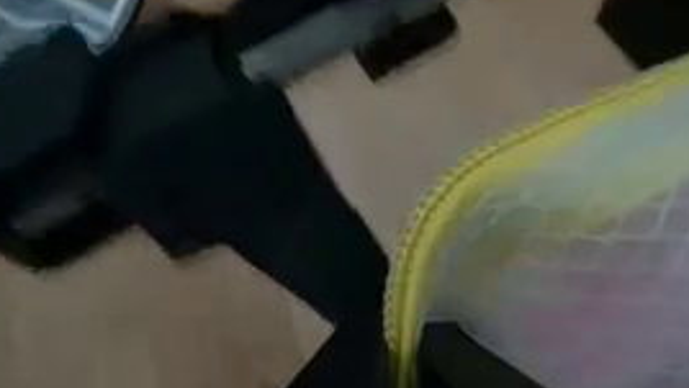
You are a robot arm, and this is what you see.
1. Tell me the distance from the viewpoint to point [178, 1]. Measure in cm.
38.8 centimetres
2. Tell me the distance from the viewpoint to point [309, 194]. Measure in cm.
13.1 centimetres
3. Tell me the distance from the viewpoint to point [284, 260]. Measure in cm.
13.0 centimetres
4. Tell me the distance from the viewpoint to point [188, 150]. Measure in cm.
12.5 centimetres
5. Tell me the distance from the viewpoint to point [52, 170]. Measure in cm.
12.5 centimetres
6. Tell me the distance from the viewpoint to point [646, 224]. Measure in cm.
11.1 centimetres
